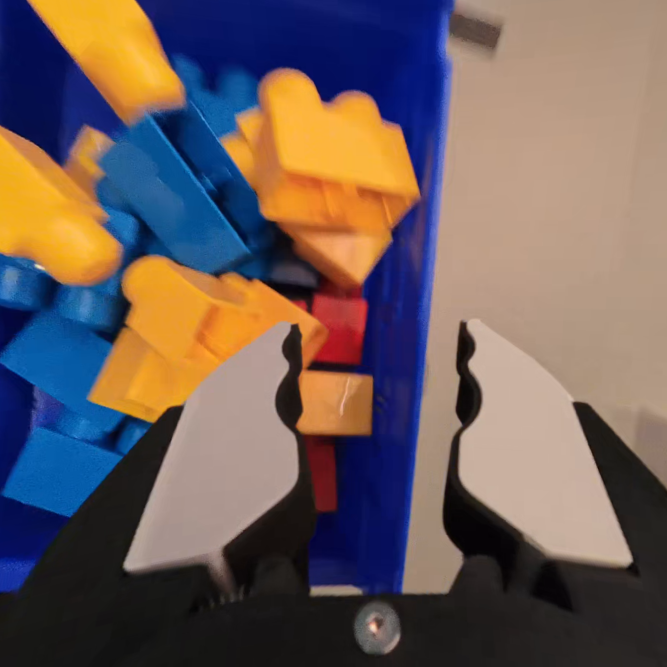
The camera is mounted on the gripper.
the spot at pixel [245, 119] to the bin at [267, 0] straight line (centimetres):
5.4
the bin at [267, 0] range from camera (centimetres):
19.6
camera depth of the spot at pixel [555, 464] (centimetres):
7.1
